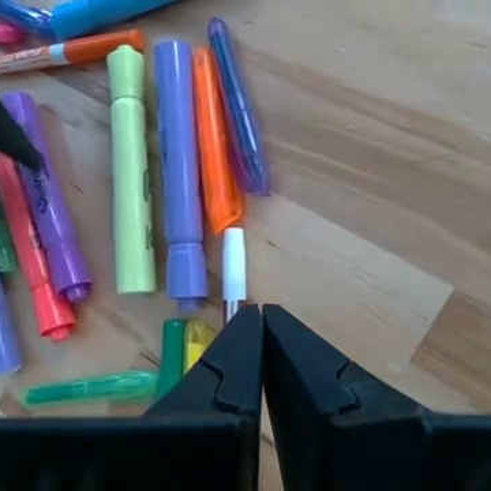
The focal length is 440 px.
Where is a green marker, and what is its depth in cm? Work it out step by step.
Position in the image: (134, 231)
Endpoints: (123, 45), (136, 292)
Size in pixels = √((136 - 123)² + (292 - 45)²) = 247 px
Physical size ≈ 11.8 cm
Depth = focal length × physical size / size in pixels = 440 × 11.8 / 247 = 21.0 cm
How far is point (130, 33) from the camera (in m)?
0.220
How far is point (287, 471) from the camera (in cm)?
8.1
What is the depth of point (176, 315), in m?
0.205
